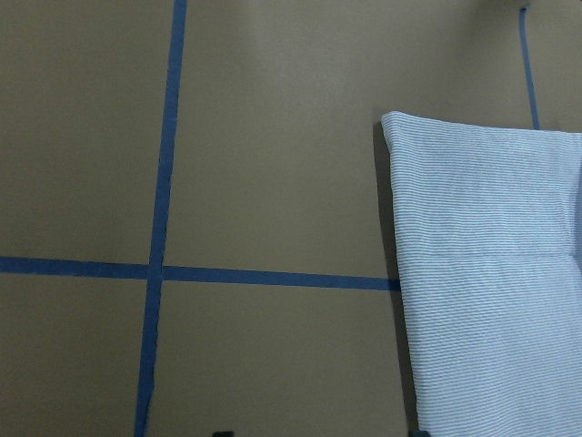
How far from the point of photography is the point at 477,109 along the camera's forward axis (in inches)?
17.55

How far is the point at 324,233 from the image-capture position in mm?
344

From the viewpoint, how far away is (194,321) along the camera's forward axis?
291mm

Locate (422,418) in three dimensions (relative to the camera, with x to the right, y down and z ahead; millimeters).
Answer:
(104, 157, 335)

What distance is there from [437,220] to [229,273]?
20.1 centimetres

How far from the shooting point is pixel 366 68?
0.402 m

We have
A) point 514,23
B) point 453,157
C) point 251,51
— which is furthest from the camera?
point 514,23

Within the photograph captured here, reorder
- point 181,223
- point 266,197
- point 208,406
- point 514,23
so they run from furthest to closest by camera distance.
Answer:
1. point 514,23
2. point 266,197
3. point 181,223
4. point 208,406

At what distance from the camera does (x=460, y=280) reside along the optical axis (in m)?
0.380

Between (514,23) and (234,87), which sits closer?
(234,87)

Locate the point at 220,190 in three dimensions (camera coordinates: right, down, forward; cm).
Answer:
(-5.4, -2.3, 31.9)

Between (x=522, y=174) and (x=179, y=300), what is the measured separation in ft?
1.219

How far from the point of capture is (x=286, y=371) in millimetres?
307

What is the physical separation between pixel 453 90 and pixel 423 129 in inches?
2.75

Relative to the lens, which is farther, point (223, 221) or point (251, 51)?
point (251, 51)

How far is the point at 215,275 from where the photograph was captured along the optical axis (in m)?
0.304

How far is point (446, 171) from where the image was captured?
40.8cm

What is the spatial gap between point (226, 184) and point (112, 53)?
0.128 metres

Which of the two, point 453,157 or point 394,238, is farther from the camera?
point 453,157

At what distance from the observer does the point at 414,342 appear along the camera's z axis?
0.348 metres

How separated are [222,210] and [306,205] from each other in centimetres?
7.0

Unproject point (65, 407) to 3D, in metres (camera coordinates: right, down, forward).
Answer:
(-0.136, 0.112, 0.252)

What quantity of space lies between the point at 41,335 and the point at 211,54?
23.9cm
